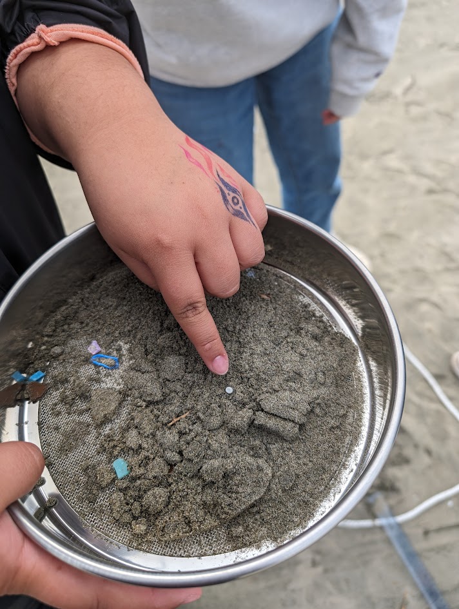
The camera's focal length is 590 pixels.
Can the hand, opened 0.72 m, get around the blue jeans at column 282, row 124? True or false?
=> True.
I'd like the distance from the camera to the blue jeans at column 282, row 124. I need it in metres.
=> 1.024 m.
